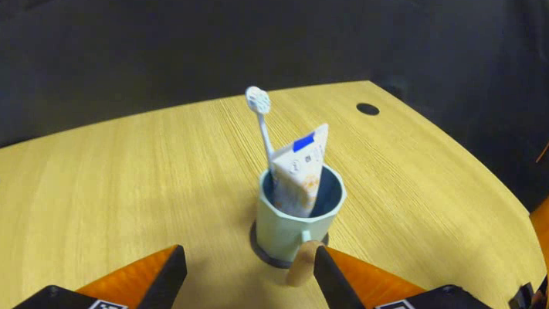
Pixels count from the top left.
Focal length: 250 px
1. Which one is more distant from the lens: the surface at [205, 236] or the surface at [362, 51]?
the surface at [362, 51]
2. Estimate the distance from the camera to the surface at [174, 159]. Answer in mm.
297mm
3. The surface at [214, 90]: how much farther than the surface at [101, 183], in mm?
153mm
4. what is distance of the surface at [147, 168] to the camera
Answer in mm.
280mm
